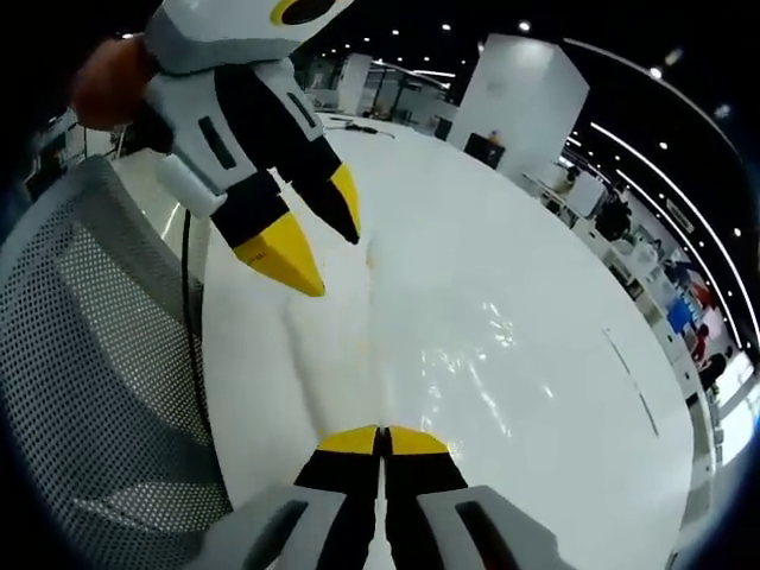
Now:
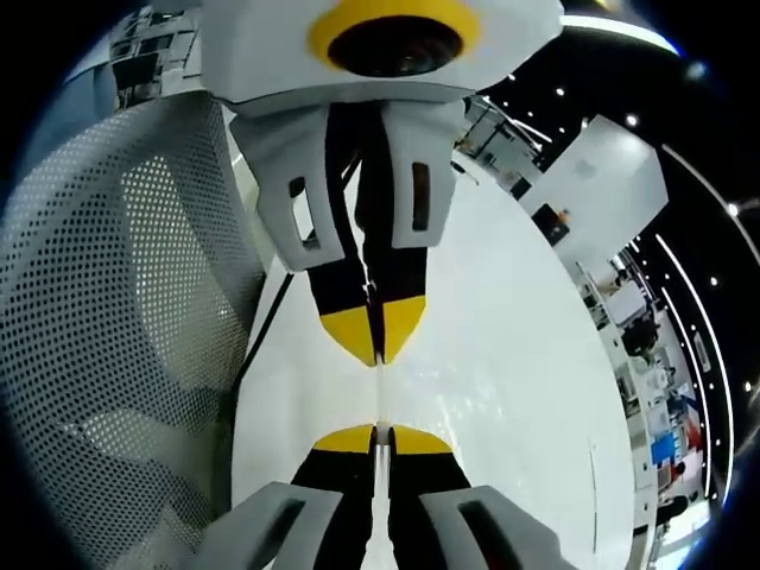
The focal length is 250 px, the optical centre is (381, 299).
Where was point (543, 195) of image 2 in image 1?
[466, 126]
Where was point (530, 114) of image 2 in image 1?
[426, 59]
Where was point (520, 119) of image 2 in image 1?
[419, 67]
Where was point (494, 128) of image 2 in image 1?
[398, 86]
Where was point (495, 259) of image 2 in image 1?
[435, 193]
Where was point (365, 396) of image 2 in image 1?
[338, 360]
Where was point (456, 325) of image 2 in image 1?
[413, 262]
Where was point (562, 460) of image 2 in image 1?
[586, 353]
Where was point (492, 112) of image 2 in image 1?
[390, 72]
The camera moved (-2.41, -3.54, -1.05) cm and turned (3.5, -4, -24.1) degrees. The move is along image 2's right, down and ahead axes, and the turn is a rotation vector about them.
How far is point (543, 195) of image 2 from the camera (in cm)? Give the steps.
Same point in image 1: (466, 126)
Lens distortion: too large to triangulate
Depth ≈ 204.6 cm
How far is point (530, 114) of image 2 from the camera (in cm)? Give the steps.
Same point in image 1: (426, 59)
Lens distortion: too large to triangulate
Depth ≈ 312.2 cm
